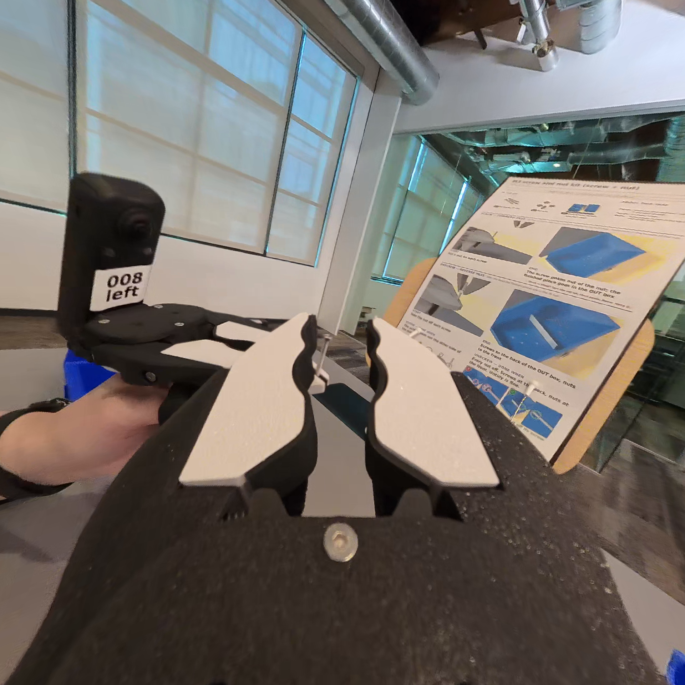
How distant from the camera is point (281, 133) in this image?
2.848 m

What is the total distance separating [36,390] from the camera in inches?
16.83

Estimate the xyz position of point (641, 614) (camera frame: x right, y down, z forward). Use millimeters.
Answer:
(362, 329, 348)

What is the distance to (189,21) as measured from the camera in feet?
6.954

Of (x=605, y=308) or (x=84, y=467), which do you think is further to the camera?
(x=605, y=308)

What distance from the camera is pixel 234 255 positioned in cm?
290.7

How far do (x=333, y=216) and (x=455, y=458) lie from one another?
3.795 m

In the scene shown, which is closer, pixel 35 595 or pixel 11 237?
pixel 35 595

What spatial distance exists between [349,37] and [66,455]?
13.370 feet

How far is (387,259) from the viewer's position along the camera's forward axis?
4.644 meters

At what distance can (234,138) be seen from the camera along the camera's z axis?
259.8cm

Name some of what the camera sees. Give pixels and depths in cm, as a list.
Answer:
- instruction board (526,319): 39.7 cm

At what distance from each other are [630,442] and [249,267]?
4.317 m

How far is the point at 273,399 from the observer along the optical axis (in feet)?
0.267

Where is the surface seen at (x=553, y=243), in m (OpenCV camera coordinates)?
(0.309, -0.144, 0.421)

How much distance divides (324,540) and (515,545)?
1.37 inches

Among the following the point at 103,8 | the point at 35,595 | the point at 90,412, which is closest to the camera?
the point at 90,412

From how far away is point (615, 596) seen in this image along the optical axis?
4.7 centimetres
